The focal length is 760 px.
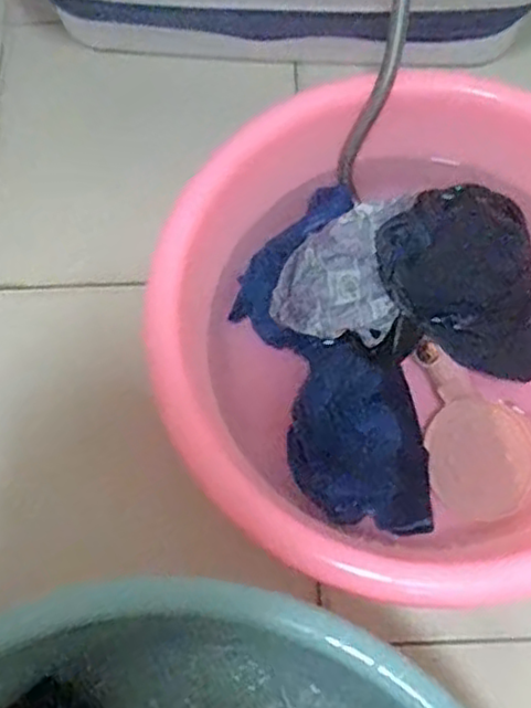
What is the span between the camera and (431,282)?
0.59 meters

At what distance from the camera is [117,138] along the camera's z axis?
86.7cm

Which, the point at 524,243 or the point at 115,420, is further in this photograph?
the point at 115,420

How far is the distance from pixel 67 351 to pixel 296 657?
320mm

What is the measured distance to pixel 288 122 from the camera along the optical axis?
55.9 centimetres

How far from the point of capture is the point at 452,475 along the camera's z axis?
0.56 metres

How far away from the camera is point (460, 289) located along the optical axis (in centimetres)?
59.5

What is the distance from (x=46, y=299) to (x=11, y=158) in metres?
0.27

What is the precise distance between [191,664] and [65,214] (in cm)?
57.4

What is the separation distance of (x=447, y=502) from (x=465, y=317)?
0.470 feet

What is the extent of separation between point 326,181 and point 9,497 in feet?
1.24

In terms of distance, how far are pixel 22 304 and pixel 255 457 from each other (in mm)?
265

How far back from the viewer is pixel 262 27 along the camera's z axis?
653 millimetres

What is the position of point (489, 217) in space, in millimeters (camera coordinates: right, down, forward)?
(181, -110, 606)

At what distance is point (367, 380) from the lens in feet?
1.92

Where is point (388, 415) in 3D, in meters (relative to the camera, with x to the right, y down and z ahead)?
(0.093, 0.046, 0.578)

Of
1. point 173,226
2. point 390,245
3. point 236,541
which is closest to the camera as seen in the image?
point 173,226

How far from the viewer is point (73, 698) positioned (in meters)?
0.52

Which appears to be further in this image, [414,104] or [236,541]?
[236,541]

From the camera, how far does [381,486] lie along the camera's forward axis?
55.7cm

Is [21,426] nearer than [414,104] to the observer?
No

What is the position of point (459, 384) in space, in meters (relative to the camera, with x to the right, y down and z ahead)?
(0.150, 0.023, 0.589)

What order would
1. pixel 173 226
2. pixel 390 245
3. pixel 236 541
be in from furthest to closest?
1. pixel 236 541
2. pixel 390 245
3. pixel 173 226
